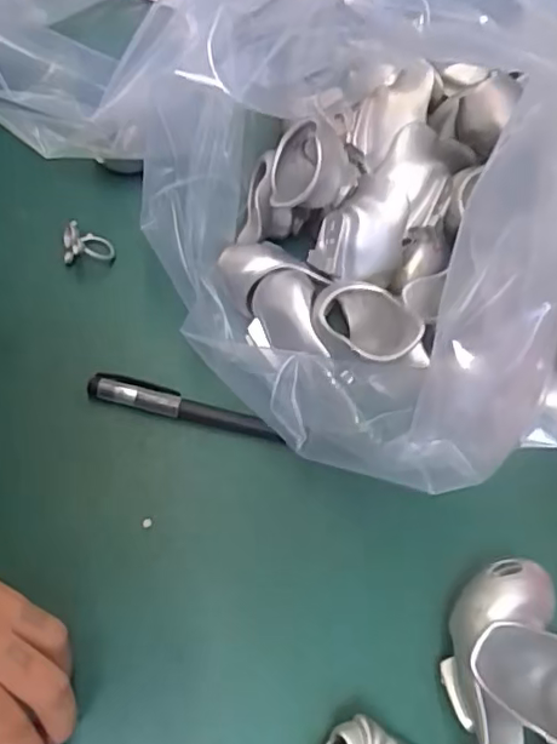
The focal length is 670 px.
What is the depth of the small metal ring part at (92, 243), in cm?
34.2
